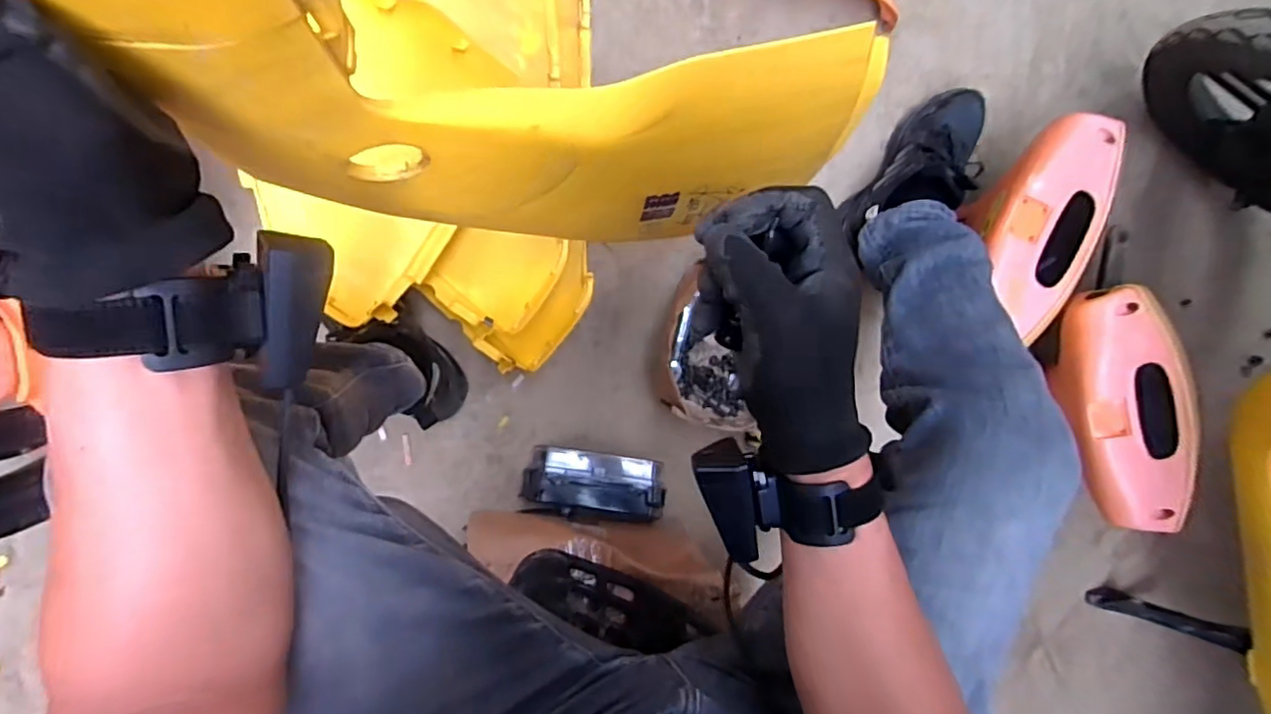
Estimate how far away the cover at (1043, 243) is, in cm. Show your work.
Edge pixels: (1120, 120), (1025, 345)
Actual size ≈ 30.3 cm
Size in the image = √((1120 - 1025)² + (345 - 120)²) = 244 px
Focal length ≈ 610 px
Depth = focal length × actual size / size in the image = 610 × 30.3 / 244 = 75.8 cm
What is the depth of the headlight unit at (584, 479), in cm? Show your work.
Edge pixels: (523, 475), (666, 494)
Actual size ≈ 19.0 cm
Size in the image = √((666 - 523)² + (494 - 475)²) = 144 px
Depth = focal length × actual size / size in the image = 610 × 19.0 / 144 = 80.5 cm
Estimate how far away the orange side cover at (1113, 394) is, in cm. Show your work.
Edge pixels: (1089, 291), (1179, 532)
Actual size ≈ 32.7 cm
Size in the image = √((1179 - 1089)² + (532 - 291)²) = 257 px
Depth = focal length × actual size / size in the image = 610 × 32.7 / 257 = 77.6 cm
